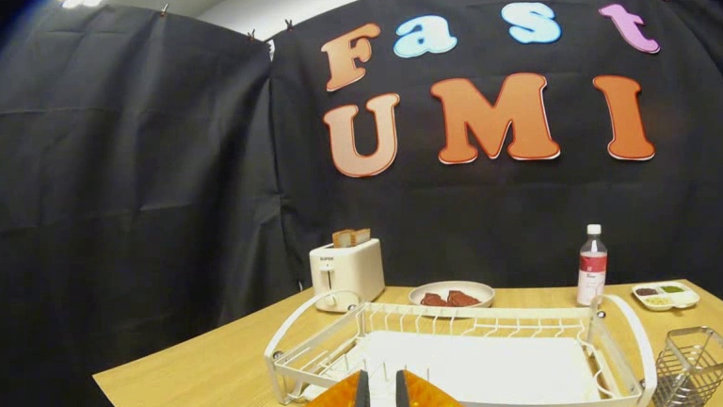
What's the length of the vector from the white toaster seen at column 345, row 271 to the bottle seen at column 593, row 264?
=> 52.6 centimetres.
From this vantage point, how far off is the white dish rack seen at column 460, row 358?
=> 36.8 centimetres.
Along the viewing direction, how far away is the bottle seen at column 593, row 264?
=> 45.9 centimetres.
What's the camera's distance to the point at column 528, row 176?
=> 75.2 centimetres.
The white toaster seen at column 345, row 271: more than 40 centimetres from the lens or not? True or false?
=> True.
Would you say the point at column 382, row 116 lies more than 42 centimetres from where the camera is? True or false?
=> True.
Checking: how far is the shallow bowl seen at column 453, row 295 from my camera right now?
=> 67.5 centimetres.
